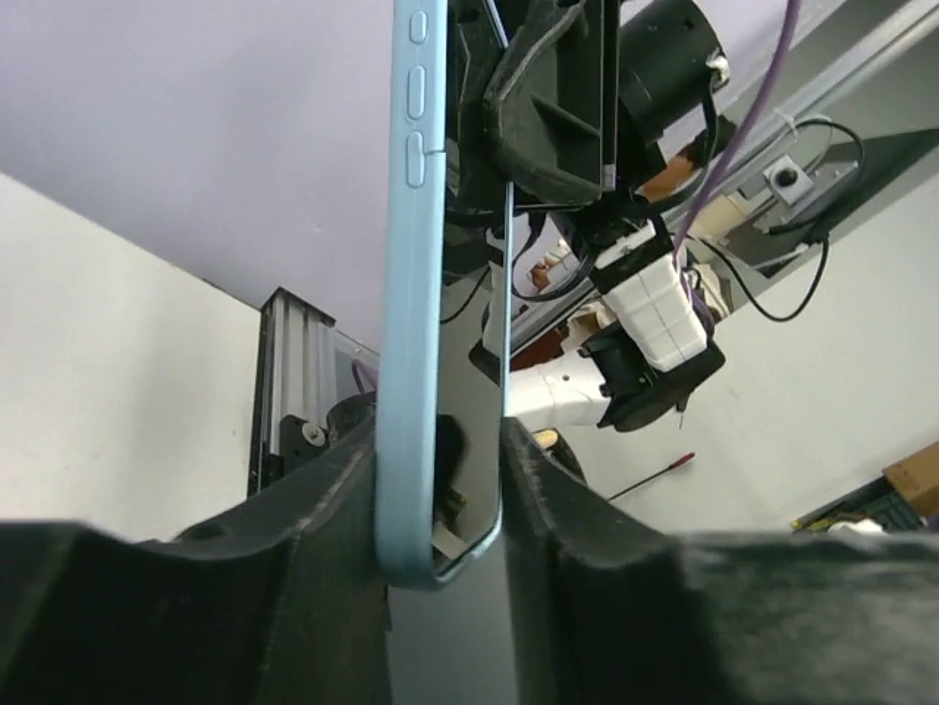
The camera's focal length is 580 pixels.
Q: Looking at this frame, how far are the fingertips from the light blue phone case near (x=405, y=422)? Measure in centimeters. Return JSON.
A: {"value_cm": 4}
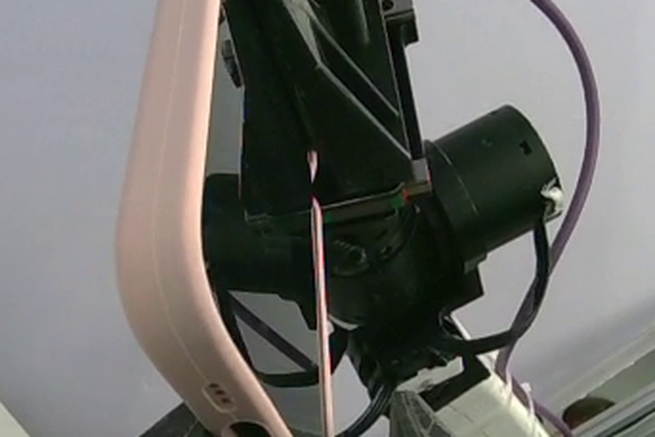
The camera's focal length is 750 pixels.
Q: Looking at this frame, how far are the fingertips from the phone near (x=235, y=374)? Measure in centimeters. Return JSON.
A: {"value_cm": 5}
